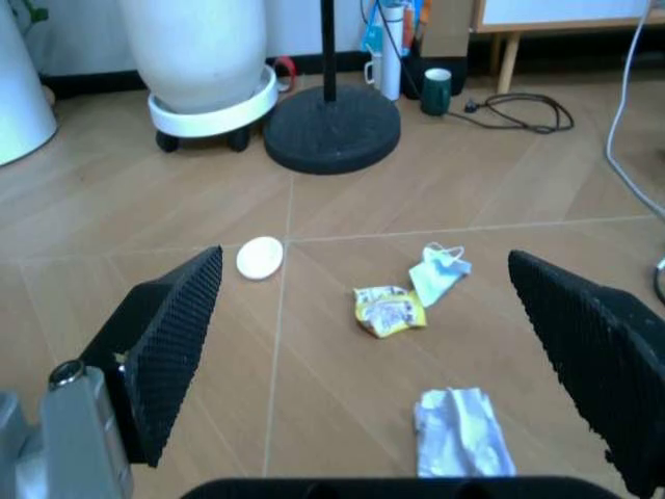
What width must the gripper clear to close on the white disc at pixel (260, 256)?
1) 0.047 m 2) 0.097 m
2)
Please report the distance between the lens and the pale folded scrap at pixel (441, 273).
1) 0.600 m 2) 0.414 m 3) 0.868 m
1)
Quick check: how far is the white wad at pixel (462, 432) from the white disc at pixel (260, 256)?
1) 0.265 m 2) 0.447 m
2)
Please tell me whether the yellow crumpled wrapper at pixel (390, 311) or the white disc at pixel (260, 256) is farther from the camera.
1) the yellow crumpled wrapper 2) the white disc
2)
